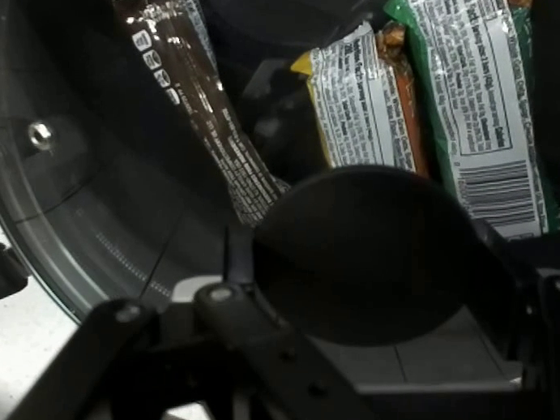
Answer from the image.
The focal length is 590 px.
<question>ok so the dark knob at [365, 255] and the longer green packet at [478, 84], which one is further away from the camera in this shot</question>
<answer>The farther one is the longer green packet.</answer>
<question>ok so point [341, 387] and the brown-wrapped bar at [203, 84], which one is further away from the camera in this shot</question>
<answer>The farther one is the brown-wrapped bar at [203, 84].</answer>
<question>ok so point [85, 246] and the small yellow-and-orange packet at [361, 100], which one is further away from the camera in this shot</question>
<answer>The farther one is point [85, 246].</answer>
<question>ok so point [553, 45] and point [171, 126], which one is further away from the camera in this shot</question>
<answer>The farther one is point [171, 126].</answer>
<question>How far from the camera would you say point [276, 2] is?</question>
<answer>The depth is 248 mm.</answer>
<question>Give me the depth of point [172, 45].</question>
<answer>237 mm from the camera.</answer>
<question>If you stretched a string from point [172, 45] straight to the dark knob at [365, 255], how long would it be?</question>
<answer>130 mm</answer>
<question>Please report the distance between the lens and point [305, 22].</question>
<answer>Depth: 250 mm.</answer>
